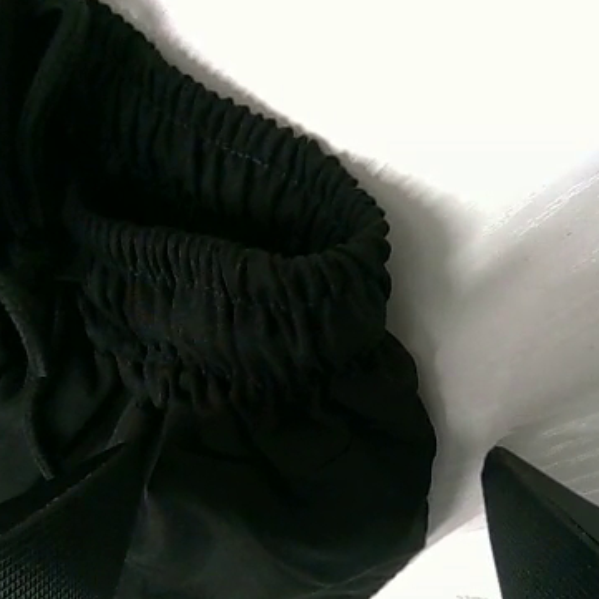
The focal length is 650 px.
Q1. How far is the thin drawstring at x=22, y=289 from the end effector fingertips? Reply in plain English.
A1. 7.0 cm away.

Q2. depth from camera for the dark fabric at x=83, y=248
Reply in plain English.
A2. Roughly 14.1 cm from the viewpoint.

Q3. how much to nudge the hand left or right for the dark fabric at x=83, y=248
Reply in plain English.
A3. Looks like 4.9 cm to the left.

